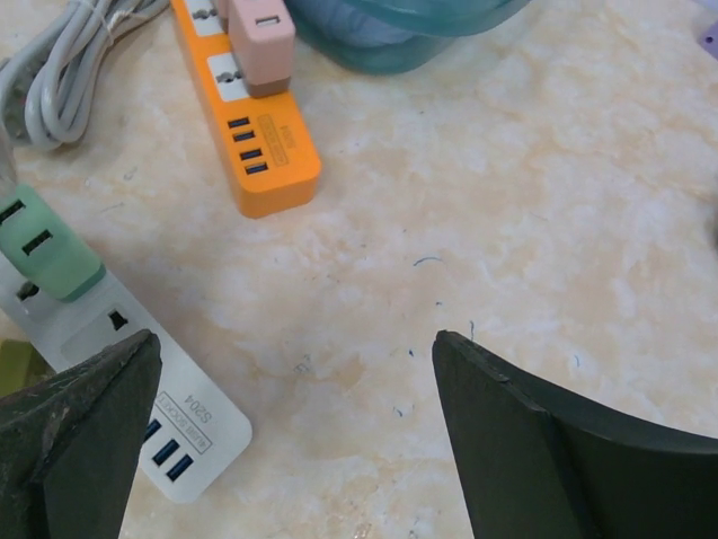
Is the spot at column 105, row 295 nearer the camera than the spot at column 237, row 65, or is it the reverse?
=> The spot at column 105, row 295.
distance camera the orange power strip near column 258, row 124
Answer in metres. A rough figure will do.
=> Roughly 0.28 meters.
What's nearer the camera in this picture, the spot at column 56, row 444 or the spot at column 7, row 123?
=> The spot at column 56, row 444.
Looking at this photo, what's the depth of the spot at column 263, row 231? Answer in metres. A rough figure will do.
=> Roughly 0.29 meters.
